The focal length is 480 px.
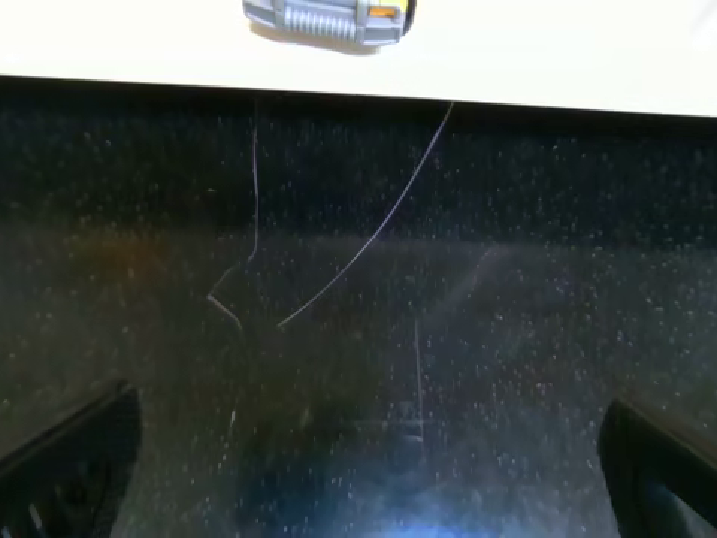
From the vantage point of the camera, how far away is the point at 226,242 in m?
0.254

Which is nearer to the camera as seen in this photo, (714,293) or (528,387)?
(528,387)

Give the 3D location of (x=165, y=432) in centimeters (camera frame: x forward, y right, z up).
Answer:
(22.2, -9.0, -7.6)

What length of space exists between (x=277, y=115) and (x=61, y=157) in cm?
12.1

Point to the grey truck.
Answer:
(323,15)

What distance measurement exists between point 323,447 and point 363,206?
126mm

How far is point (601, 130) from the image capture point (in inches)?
11.63

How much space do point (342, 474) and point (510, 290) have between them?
127 millimetres

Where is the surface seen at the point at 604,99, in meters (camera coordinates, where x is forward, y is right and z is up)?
(0.196, 0.099, 0.068)

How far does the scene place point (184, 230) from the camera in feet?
0.835

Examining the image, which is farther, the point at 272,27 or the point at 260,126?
the point at 260,126

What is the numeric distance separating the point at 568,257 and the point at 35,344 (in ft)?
0.916

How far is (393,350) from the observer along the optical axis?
0.799 ft

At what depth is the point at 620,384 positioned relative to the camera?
247 mm

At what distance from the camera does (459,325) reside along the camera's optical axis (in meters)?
0.251

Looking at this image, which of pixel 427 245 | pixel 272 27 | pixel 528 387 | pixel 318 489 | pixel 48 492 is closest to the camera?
pixel 48 492

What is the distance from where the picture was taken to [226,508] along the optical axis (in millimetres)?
214

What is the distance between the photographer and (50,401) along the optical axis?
0.733 feet
